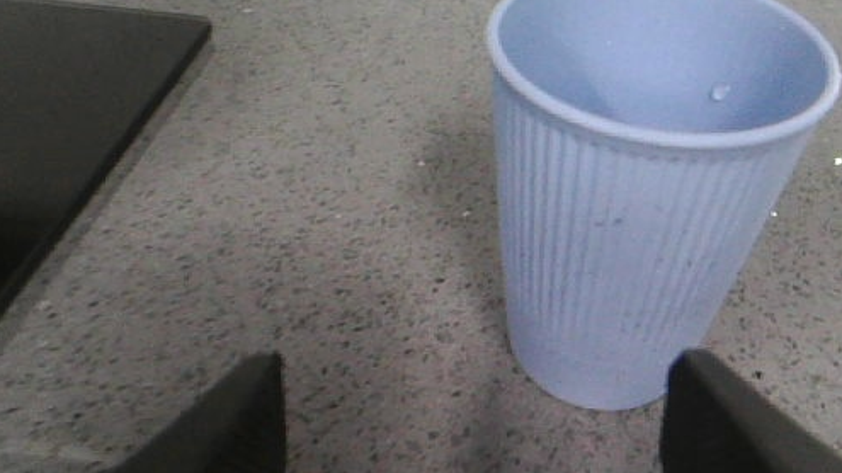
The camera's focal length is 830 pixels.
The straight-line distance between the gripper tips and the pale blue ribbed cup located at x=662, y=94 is 5.6 in.
